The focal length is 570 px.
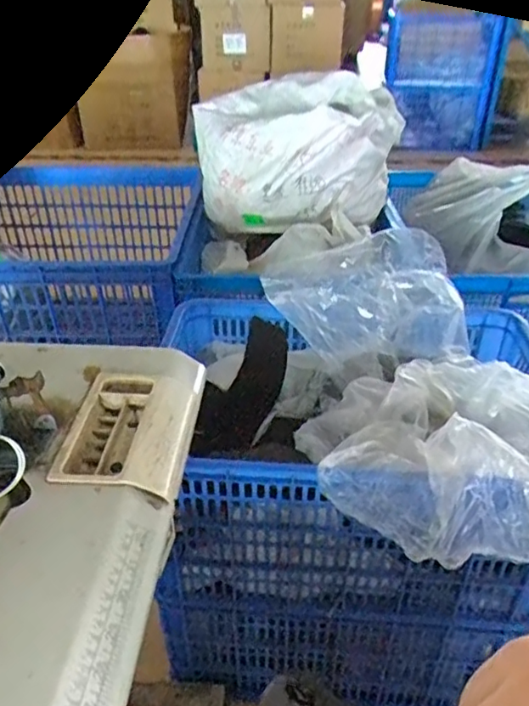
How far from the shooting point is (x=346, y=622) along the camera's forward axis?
874 millimetres

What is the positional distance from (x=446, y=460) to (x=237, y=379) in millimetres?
411

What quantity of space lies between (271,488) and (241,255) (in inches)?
34.85

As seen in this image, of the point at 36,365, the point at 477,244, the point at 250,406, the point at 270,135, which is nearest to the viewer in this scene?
the point at 36,365

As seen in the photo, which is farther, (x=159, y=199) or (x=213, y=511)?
(x=159, y=199)

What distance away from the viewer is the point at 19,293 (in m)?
1.395

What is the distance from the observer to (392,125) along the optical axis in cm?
141.2

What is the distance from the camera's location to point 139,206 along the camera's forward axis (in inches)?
78.32

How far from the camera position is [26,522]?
436mm

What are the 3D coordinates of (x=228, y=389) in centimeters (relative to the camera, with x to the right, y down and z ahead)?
(-6.1, 6.2, 97.4)

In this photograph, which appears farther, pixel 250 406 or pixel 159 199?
pixel 159 199

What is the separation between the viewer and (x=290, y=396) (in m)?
1.013

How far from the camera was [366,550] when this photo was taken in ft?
2.537

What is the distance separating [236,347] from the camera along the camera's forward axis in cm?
102.8

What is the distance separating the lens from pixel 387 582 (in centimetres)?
81.4

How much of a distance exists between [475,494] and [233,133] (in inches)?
41.57

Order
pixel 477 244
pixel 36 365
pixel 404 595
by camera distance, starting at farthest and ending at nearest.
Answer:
pixel 477 244, pixel 404 595, pixel 36 365

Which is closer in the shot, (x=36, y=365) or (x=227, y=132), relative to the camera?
(x=36, y=365)

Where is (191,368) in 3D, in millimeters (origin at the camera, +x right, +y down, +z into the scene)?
(-79, 17, 617)

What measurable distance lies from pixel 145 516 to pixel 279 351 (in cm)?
57.2

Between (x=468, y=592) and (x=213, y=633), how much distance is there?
15.93 inches

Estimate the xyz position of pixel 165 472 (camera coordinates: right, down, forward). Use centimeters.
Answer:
(-8.7, 10.5, 49.9)

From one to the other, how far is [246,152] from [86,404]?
39.06 inches
